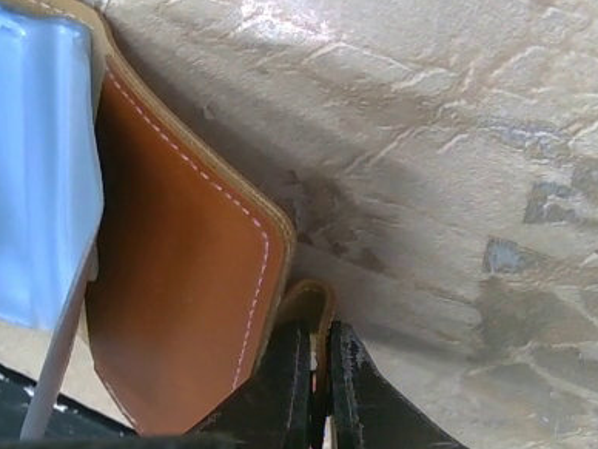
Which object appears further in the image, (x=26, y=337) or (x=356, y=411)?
(x=26, y=337)

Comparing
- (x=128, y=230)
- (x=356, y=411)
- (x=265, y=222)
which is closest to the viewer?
(x=356, y=411)

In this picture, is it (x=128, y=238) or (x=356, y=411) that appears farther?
(x=128, y=238)

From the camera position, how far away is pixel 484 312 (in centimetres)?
13.5

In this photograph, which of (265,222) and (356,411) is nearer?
(356,411)

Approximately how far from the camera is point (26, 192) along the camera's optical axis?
0.149 m

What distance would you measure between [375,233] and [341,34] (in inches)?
1.70

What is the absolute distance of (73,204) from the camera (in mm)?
145

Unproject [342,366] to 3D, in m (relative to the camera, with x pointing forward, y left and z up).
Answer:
(0.109, -0.008, -0.026)

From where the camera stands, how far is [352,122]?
0.411 ft

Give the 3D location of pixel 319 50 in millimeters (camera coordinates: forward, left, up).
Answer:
(121, -4, 34)

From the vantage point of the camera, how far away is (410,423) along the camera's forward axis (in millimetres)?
82

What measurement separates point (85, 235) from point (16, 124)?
1.14 inches

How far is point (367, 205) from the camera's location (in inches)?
5.25

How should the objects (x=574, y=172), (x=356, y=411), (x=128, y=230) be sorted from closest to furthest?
(x=356, y=411) < (x=574, y=172) < (x=128, y=230)

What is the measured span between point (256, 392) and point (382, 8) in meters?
0.071

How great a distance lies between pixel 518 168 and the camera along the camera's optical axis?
0.116m

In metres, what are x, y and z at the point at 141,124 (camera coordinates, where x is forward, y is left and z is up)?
(0.137, 0.035, 0.022)

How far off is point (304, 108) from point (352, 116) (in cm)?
1.0

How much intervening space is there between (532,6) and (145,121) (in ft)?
0.268

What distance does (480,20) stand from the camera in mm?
107

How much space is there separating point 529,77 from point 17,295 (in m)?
0.143

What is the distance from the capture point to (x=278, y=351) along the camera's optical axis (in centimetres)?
12.0
